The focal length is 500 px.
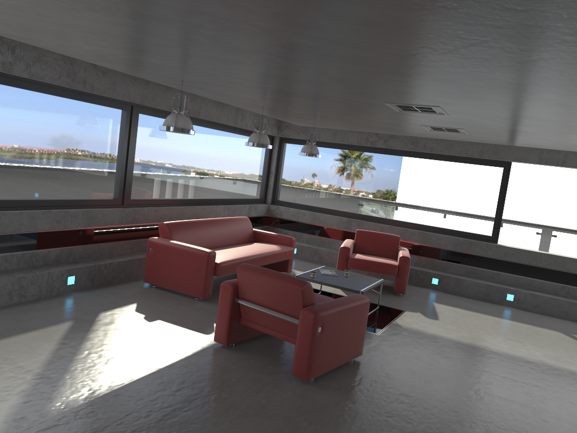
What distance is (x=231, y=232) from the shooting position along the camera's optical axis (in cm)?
819

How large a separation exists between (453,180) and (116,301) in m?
6.44

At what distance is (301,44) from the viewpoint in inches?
122

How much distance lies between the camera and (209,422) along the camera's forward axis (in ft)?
11.8

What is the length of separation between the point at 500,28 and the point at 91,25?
2.55 m

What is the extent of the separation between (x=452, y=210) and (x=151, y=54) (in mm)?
6910

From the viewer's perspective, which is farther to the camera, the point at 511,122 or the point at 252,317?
the point at 511,122

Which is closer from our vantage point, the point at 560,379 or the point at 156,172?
the point at 560,379

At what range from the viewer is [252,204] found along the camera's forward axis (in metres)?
10.5

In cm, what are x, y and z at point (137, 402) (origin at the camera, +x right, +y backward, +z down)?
(-112, -371, 138)

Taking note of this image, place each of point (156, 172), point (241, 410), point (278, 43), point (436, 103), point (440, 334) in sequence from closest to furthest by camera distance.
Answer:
point (278, 43) → point (241, 410) → point (436, 103) → point (440, 334) → point (156, 172)

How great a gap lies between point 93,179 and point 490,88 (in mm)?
5154

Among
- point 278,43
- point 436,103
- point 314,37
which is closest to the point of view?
point 314,37

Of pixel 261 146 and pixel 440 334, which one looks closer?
pixel 440 334

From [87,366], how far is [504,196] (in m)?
7.53

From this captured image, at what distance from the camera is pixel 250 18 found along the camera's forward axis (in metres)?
2.68

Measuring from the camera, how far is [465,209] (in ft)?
30.7

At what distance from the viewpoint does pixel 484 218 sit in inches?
362

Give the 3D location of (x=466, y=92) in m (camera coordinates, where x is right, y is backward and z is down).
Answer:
(1.40, -3.95, -0.98)

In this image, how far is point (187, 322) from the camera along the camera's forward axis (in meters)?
5.61

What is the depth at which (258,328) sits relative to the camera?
4.91 metres

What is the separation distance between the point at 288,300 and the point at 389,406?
124 cm

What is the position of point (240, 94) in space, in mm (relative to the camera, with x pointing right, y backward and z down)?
(-566, -5940, -1450)
